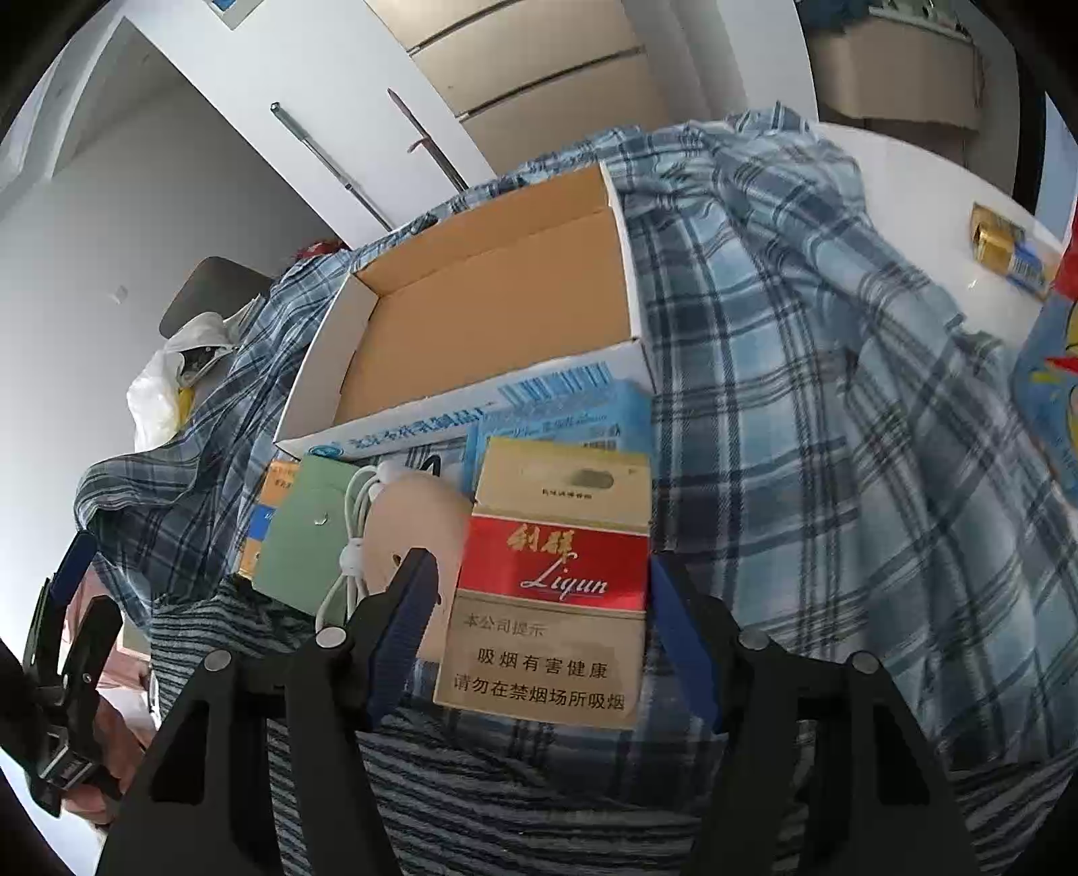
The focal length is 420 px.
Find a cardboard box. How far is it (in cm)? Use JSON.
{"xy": [544, 637], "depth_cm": 10.1}
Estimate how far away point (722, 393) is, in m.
0.169
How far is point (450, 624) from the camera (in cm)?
10.3
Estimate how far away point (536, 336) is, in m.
0.233
